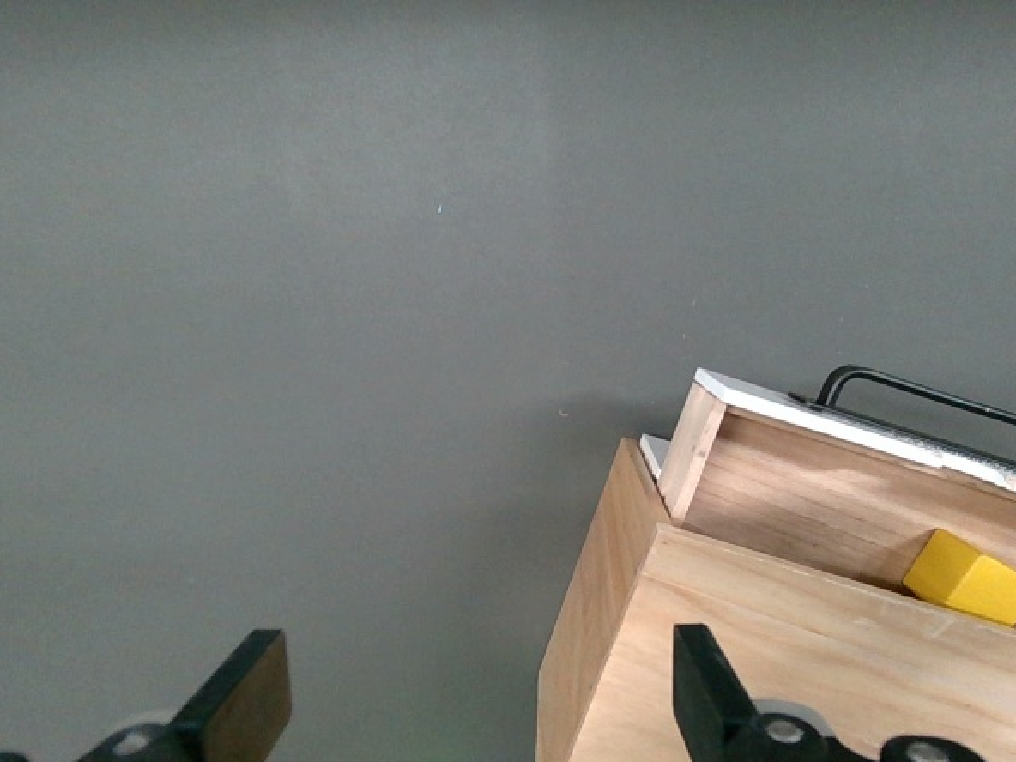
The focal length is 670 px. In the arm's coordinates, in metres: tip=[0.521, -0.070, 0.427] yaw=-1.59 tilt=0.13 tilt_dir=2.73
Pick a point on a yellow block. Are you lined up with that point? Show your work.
Yellow block: pixel (953, 574)
Spot straight below the gripper: (538, 387)
Error right in the picture ≈ 0.271 m
Error up in the picture ≈ -0.097 m
Picture right, in the arm's axes = (cos(yaw), sin(yaw)) = (cos(-1.59), sin(-1.59)) = (-0.019, -1.000)
Picture up, in the arm's axes = (-sin(yaw), cos(yaw)) = (1.000, -0.019)
Move = error right · picture right + error up · picture up = 0.271 · (-0.019, -1.000) + (-0.097) · (1.000, -0.019) = (-0.102, -0.269) m
New position = tip + move = (0.521, -0.070) + (-0.102, -0.269) = (0.419, -0.339) m
Distance to move = √((-0.102)² + (-0.269)²) = 0.288 m
Lined up (within 0.02 m)? 0.288 ≥ 0.02, so no
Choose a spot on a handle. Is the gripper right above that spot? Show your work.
Handle: pixel (903, 385)
Spot straight below the gripper: (538, 387)
Error right in the picture ≈ 0.238 m
Error up in the picture ≈ 0.024 m
Picture right, in the arm's axes = (cos(yaw), sin(yaw)) = (cos(-1.59), sin(-1.59)) = (-0.019, -1.000)
Picture up, in the arm's axes = (-sin(yaw), cos(yaw)) = (1.000, -0.019)
Move = error right · picture right + error up · picture up = 0.238 · (-0.019, -1.000) + 0.024 · (1.000, -0.019) = (0.019, -0.238) m
New position = tip + move = (0.521, -0.070) + (0.019, -0.238) = (0.540, -0.308) m
Distance to move = √(0.019² + (-0.238)²) = 0.239 m
Lined up (within 0.02 m)? 0.239 ≥ 0.02, so no
